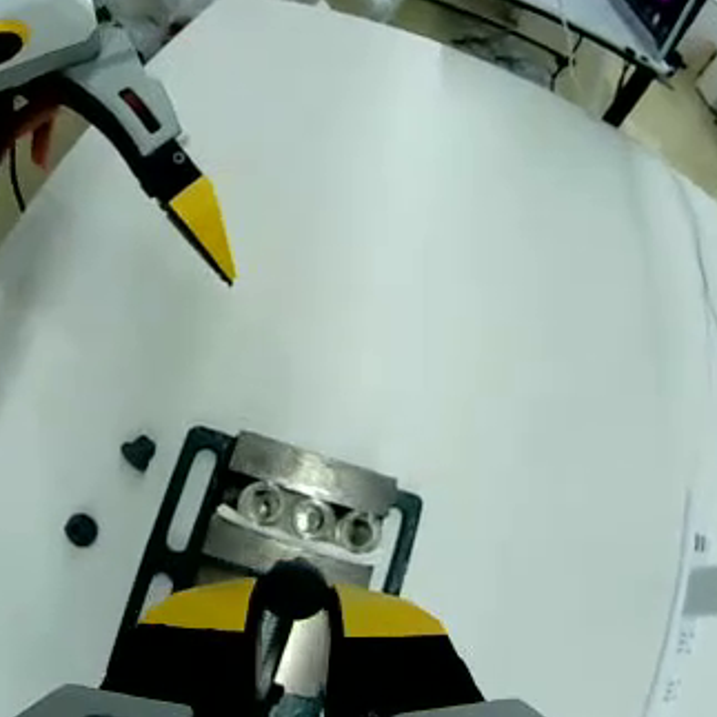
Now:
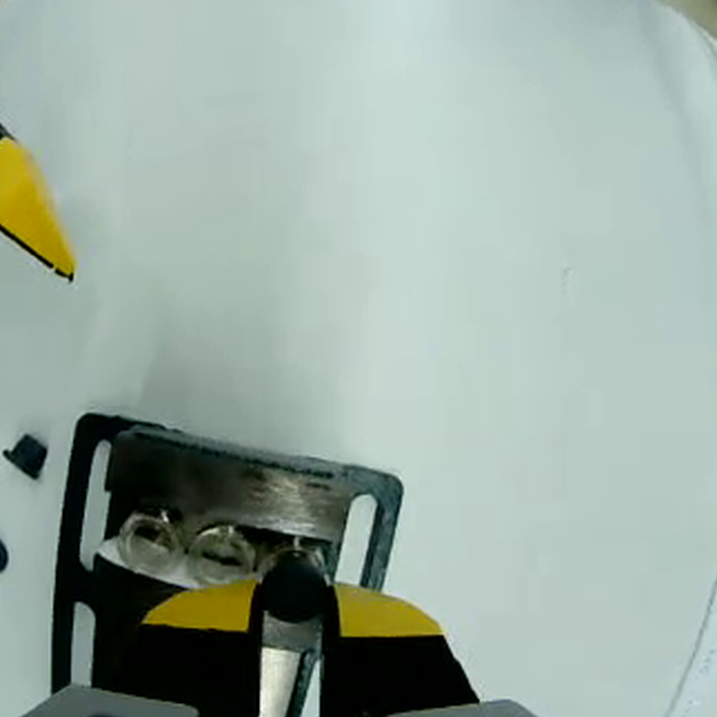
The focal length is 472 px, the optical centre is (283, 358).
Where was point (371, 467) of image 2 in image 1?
[400, 485]
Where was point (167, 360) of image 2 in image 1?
[261, 396]
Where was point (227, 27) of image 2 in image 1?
[315, 160]
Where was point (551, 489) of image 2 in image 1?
[529, 519]
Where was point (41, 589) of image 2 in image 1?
[125, 563]
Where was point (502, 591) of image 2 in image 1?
[492, 595]
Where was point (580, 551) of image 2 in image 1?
[552, 572]
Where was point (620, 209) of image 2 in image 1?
[588, 322]
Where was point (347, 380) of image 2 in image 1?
[387, 425]
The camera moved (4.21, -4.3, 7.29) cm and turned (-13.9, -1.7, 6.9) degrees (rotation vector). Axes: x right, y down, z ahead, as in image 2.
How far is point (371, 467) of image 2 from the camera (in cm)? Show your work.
Same point in image 1: (400, 485)
Lens distortion: too large to triangulate
Estimated depth: about 18.8 cm
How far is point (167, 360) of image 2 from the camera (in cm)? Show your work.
Same point in image 1: (261, 396)
Lens distortion: small
Corrected for the turn = (261, 396) rotated by (13.9, 1.7, -6.9) degrees = (273, 283)
Parallax in x = 273 - 167 = 106 px
Pixels from centre = 273 - 283 = -10 px
Depth = (focal length * move right - pixels from centre * move ahead) / parallax = (472 * 4.21 - (-10) * 7.29) / 106 = (1987.12 - (-72.9)) / 106 = 2060.02 / 106 = 19.4 cm
